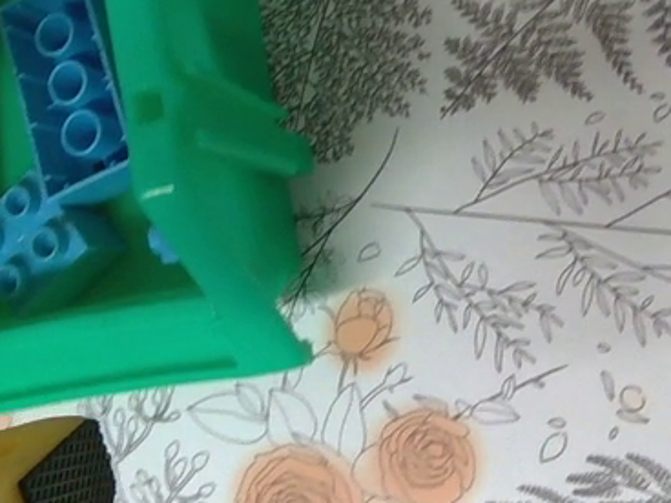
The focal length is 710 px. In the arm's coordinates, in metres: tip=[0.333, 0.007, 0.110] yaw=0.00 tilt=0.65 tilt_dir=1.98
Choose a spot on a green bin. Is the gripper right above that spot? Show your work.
Green bin: at (177, 102)
Spot straight below the gripper: (524, 364)
Offset right in the picture ≈ -0.052 m
Offset up in the picture ≈ 0.056 m
Picture right, in the arm's axes = (cos(yaw), sin(yaw)) = (cos(0.00), sin(0.00)) = (1.000, 0.000)
Picture up, in the arm's axes = (-sin(yaw), cos(yaw)) = (0.000, 1.000)
Move = offset right * picture right + offset up * picture up = -0.052 * (1.000, 0.000) + 0.056 * (0.000, 1.000) = (-0.052, 0.056) m
New position = tip + move = (0.333, 0.007) + (-0.052, 0.056) = (0.281, 0.063) m
Length of the move = sqrt((-0.052)^2 + 0.056^2) = 0.076 m
Lined up (within 0.02 m)? 0.076 >= 0.02, so no
